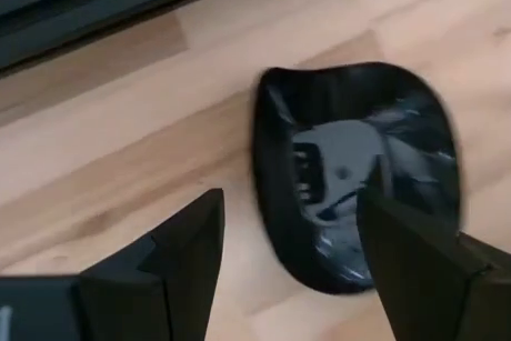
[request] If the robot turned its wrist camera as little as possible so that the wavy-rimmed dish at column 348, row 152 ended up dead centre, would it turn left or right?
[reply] Right.
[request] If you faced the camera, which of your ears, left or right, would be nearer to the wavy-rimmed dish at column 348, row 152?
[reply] Left.
